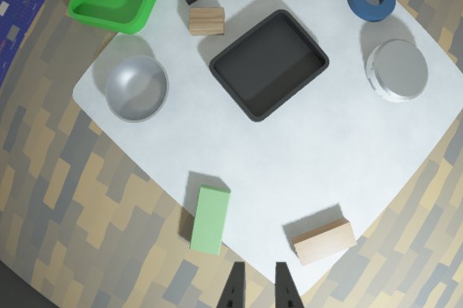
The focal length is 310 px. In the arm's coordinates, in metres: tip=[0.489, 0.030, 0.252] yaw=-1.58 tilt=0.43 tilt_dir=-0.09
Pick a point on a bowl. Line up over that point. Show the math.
Bowl: pixel (137, 88)
Spot straight below the gripper: (251, 182)
Gap right in the image ~ -0.153 m
Gap up in the image ~ 0.126 m
Image right, in the arm's axes = (cos(yaw), sin(yaw)) = (cos(-1.58), sin(-1.58)) = (-0.009, -1.000)
Image up, in the arm's axes = (-sin(yaw), cos(yaw)) = (1.000, -0.009)
Move = gap right * image right + gap up * image up = -0.153 * (-0.009, -1.000) + 0.126 * (1.000, -0.009) = (0.127, 0.152) m
Goal = tip + move = (0.489, 0.030) + (0.127, 0.152) = (0.616, 0.182) m
Distance to move = sqrt(0.127**2 + 0.152**2) = 0.198 m
Lined up already (within 0.02 m)? 0.198 >= 0.02, so no
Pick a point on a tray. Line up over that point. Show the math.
Tray: pixel (269, 65)
Spot straight below the gripper: (251, 182)
Gap right in the image ~ 0.023 m
Gap up in the image ~ 0.153 m
Image right, in the arm's axes = (cos(yaw), sin(yaw)) = (cos(-1.58), sin(-1.58)) = (-0.009, -1.000)
Image up, in the arm's axes = (-sin(yaw), cos(yaw)) = (1.000, -0.009)
Move = gap right * image right + gap up * image up = 0.023 * (-0.009, -1.000) + 0.153 * (1.000, -0.009) = (0.153, -0.024) m
Goal = tip + move = (0.489, 0.030) + (0.153, -0.024) = (0.642, 0.006) m
Distance to move = sqrt(0.153**2 + (-0.024)**2) = 0.155 m
Lined up already (within 0.02 m)? 0.155 >= 0.02, so no
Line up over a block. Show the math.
Block: pixel (210, 219)
Spot straight below the gripper: (251, 182)
Gap right in the image ~ -0.053 m
Gap up in the image ~ -0.044 m
Image right, in the arm's axes = (cos(yaw), sin(yaw)) = (cos(-1.58), sin(-1.58)) = (-0.009, -1.000)
Image up, in the arm's axes = (-sin(yaw), cos(yaw)) = (1.000, -0.009)
Move = gap right * image right + gap up * image up = -0.053 * (-0.009, -1.000) + (-0.044) * (1.000, -0.009) = (-0.044, 0.053) m
Goal = tip + move = (0.489, 0.030) + (-0.044, 0.053) = (0.445, 0.083) m
Distance to move = sqrt((-0.044)**2 + 0.053**2) = 0.069 m
Lined up already (within 0.02 m)? 0.069 >= 0.02, so no
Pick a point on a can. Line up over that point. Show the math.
Can: pixel (397, 70)
Spot straight below the gripper: (251, 182)
Gap right in the image ~ 0.188 m
Gap up in the image ~ 0.148 m
Image right, in the arm's axes = (cos(yaw), sin(yaw)) = (cos(-1.58), sin(-1.58)) = (-0.009, -1.000)
Image up, in the arm's axes = (-sin(yaw), cos(yaw)) = (1.000, -0.009)
Move = gap right * image right + gap up * image up = 0.188 * (-0.009, -1.000) + 0.148 * (1.000, -0.009) = (0.146, -0.189) m
Goal = tip + move = (0.489, 0.030) + (0.146, -0.189) = (0.635, -0.159) m
Distance to move = sqrt(0.146**2 + (-0.189)**2) = 0.239 m
Lined up already (within 0.02 m)? 0.239 >= 0.02, so no
